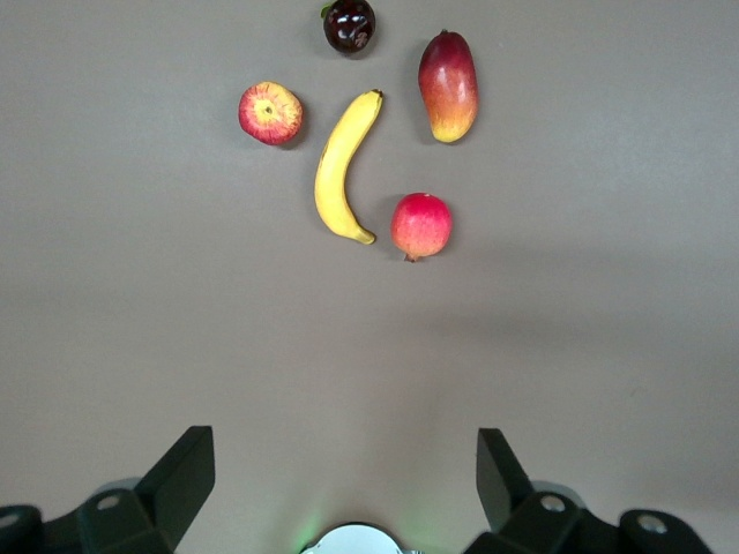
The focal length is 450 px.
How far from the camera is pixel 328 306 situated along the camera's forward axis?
0.634 metres

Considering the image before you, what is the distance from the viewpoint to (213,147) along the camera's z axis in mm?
590

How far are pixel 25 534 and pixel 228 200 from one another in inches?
21.66

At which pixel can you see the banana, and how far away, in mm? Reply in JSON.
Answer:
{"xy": [343, 167], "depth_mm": 558}

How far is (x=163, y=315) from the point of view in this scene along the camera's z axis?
0.645 metres

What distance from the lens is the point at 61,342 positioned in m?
0.658

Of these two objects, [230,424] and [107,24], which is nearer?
[107,24]

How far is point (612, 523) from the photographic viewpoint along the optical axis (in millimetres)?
674

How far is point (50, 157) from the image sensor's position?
0.598 metres

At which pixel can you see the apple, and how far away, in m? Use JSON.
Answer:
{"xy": [271, 112], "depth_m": 0.518}

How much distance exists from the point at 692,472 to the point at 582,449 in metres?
0.173

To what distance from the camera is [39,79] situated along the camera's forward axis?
0.575m

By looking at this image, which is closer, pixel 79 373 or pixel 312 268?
pixel 312 268

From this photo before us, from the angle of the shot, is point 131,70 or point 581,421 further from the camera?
point 581,421

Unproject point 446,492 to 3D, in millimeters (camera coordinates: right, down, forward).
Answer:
(114, 329, 696)

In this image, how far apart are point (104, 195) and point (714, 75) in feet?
2.636

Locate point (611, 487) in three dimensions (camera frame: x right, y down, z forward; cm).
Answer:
(36.7, 31.8, 68.4)

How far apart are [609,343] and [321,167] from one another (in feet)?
1.530

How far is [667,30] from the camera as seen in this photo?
540 mm
